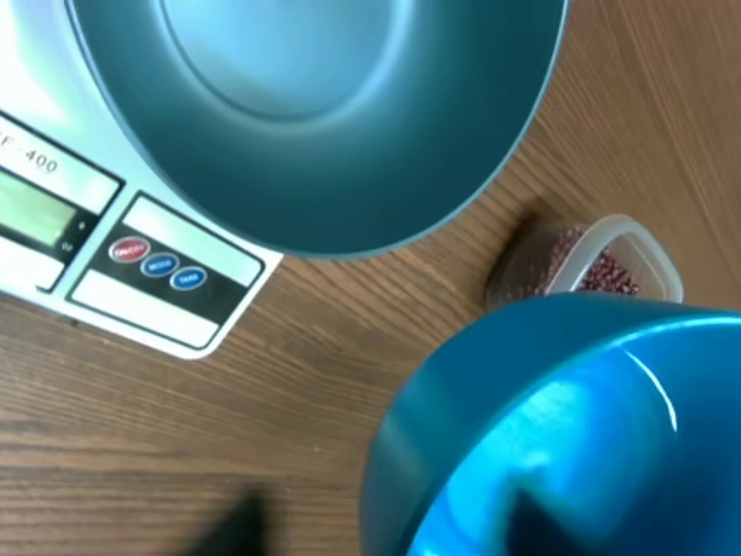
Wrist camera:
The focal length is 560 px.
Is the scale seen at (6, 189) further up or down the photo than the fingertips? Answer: up
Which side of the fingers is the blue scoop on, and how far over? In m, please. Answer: right 0.066 m
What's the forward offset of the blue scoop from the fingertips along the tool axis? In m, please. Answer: ~0.019 m
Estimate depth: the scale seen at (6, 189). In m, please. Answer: ~0.200 m
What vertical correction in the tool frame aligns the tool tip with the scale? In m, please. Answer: up 0.024 m
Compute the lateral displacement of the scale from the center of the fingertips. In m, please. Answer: left 0.140 m
